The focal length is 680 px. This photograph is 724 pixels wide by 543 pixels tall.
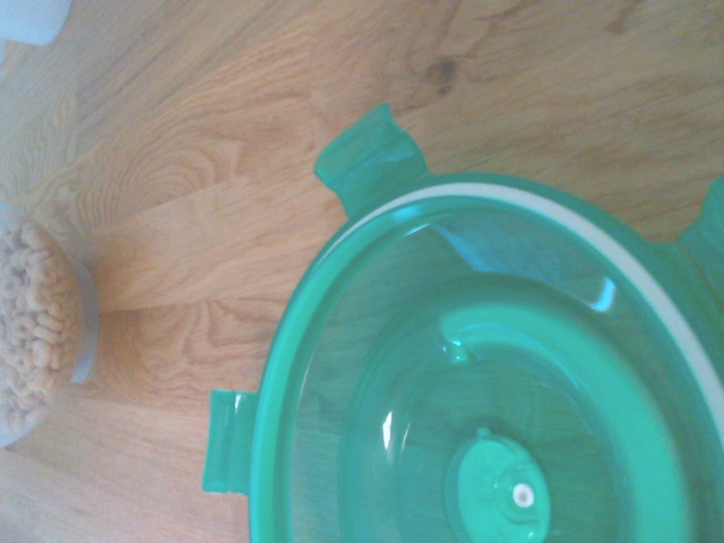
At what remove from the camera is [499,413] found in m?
0.174

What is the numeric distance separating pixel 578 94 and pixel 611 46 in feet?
0.041

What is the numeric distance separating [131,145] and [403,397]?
24.0cm

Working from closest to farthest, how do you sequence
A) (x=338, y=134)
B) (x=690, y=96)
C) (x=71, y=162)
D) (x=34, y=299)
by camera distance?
(x=690, y=96)
(x=338, y=134)
(x=34, y=299)
(x=71, y=162)

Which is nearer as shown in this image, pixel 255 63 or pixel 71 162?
pixel 255 63

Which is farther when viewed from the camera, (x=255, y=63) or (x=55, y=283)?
(x=55, y=283)

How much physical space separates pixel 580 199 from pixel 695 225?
27mm

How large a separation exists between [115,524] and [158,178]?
0.187 m

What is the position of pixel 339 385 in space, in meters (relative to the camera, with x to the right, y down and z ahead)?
(-0.008, 0.038, 0.218)

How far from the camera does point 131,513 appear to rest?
356 millimetres

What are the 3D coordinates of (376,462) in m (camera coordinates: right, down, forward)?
(0.004, 0.059, 0.207)

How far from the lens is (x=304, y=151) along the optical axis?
0.819ft

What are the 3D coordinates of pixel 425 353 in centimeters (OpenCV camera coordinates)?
(1.7, 2.4, 19.0)

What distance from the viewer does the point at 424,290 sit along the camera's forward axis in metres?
0.189

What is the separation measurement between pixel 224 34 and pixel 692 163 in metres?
0.213

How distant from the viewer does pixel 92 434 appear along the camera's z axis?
0.400 meters

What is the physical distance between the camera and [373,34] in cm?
22.2

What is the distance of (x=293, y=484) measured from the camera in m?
0.233

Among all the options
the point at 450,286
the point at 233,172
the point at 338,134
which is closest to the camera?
the point at 450,286

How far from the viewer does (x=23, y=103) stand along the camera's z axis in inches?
20.67

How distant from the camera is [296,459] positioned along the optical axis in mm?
233

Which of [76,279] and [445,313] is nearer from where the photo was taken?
[445,313]
